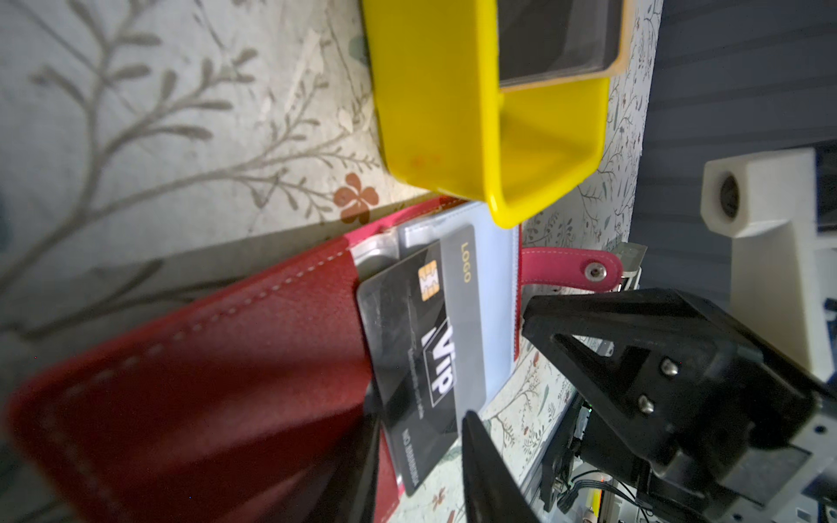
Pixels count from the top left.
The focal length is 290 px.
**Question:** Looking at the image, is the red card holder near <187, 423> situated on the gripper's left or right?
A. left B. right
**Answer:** A

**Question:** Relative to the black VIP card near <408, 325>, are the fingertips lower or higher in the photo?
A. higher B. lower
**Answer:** B

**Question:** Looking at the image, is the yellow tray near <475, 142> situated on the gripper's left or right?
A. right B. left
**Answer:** A

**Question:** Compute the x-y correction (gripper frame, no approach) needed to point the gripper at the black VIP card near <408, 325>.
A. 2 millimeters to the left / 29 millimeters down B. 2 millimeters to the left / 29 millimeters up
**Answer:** B

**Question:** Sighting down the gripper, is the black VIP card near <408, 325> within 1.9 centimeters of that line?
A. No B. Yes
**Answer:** A

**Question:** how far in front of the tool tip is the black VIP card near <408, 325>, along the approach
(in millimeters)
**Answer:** 14 millimeters

